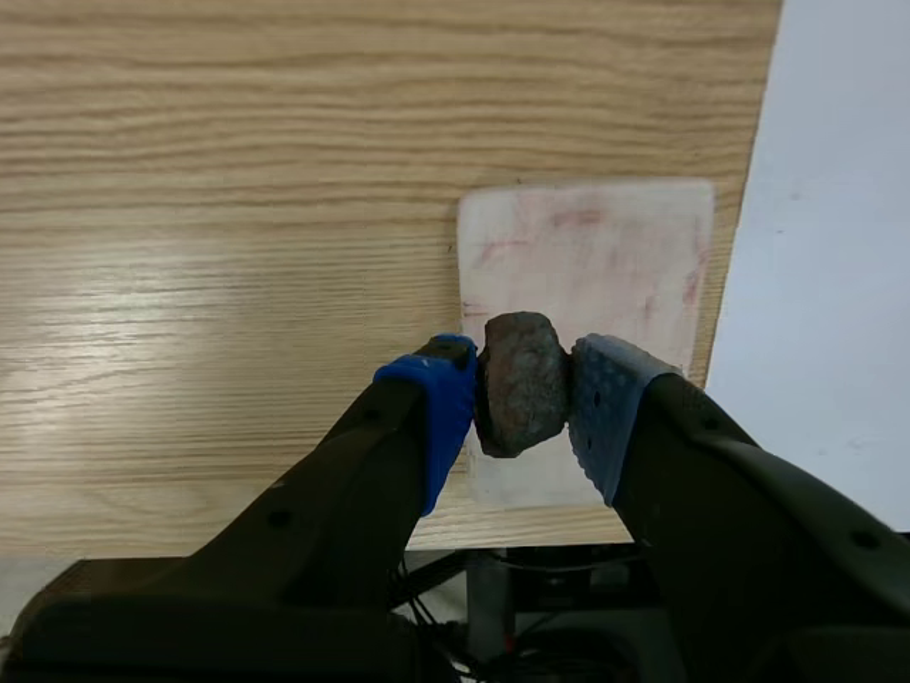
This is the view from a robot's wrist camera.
### length the mineral please
(in inches)
1.3

### Is the breadth of the mineral smaller than 2 inches?
yes

### How far is the wood-grain worktop located at x=212, y=184 located from the white paper sheet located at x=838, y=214 in inches?
6.4

### Tell me the distance from the viewpoint to the streak plate. (in inches)
5.5

